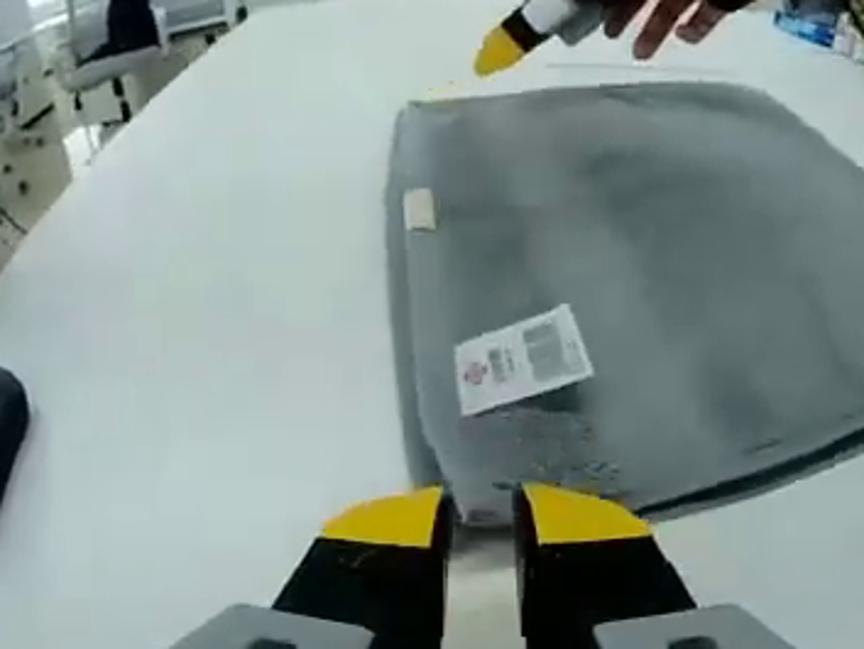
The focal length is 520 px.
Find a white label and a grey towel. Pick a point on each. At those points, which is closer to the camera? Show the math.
White label: at (522, 361), depth ≈ 19.9 cm
Grey towel: at (718, 270), depth ≈ 25.3 cm
Comparison: 19.9 < 25.3
Answer: white label
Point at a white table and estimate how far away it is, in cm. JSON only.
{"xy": [204, 270], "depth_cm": 24.0}
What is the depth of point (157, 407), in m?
0.169
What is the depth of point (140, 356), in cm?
18.9
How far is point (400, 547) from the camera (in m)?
0.083
